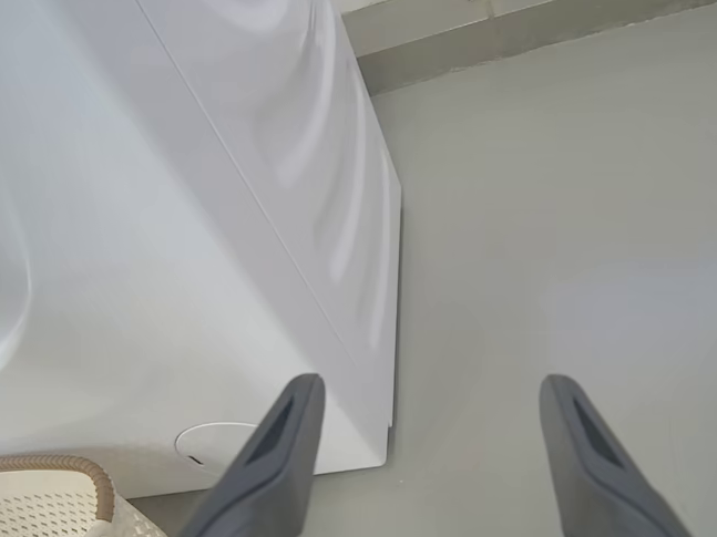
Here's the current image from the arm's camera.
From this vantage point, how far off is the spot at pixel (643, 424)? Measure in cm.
Looks like 40.4 centimetres.
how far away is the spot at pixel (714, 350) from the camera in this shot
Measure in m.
Somewhere near 0.422 metres.
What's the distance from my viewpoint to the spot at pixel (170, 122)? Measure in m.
Roughly 0.260 metres.
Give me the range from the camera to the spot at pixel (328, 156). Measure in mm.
Its depth is about 456 millimetres.
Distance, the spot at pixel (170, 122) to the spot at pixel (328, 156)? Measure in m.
Close to 0.207 metres.
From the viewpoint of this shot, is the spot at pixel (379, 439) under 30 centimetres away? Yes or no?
no
